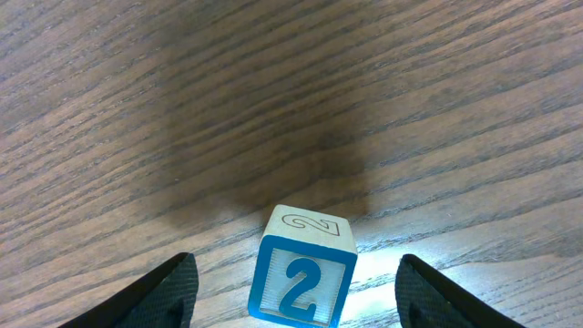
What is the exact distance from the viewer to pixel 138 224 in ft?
0.404

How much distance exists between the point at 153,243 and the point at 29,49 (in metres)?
0.090

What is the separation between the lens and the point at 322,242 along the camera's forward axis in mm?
88

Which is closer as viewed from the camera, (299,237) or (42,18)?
(299,237)

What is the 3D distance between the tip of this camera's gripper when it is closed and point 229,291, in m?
0.045

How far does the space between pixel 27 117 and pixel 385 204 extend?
148mm

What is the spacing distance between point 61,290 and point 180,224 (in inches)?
2.59

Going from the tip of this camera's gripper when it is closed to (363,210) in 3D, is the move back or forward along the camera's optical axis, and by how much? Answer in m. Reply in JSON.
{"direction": "forward", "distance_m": 0.020}

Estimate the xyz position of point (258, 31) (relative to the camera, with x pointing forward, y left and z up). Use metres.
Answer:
(0.108, 0.013, 0.049)

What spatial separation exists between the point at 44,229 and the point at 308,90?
0.127m

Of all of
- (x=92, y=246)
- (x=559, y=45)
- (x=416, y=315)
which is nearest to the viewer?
(x=416, y=315)

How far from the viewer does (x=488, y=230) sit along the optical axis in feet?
0.373

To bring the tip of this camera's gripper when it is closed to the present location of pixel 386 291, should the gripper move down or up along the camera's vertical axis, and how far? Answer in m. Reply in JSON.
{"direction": "down", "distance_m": 0.018}

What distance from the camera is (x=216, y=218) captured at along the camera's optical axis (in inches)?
4.73

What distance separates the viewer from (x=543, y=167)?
0.108 meters

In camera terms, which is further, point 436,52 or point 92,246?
point 92,246

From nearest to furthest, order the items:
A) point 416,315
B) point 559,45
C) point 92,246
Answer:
point 416,315
point 559,45
point 92,246

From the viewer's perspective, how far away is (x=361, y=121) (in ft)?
0.362

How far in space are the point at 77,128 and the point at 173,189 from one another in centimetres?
4.6

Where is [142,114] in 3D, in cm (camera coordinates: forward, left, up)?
(11.6, 5.9, 2.0)

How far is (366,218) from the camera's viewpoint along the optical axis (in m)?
0.116

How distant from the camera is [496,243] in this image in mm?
114

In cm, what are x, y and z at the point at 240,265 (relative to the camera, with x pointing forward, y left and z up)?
(12.3, 2.2, -4.2)

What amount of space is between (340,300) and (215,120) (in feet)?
0.253

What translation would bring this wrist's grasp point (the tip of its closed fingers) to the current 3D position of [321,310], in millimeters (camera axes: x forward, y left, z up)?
(-5, -9, -11)

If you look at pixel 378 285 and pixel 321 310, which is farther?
pixel 378 285

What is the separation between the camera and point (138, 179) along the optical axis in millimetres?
120
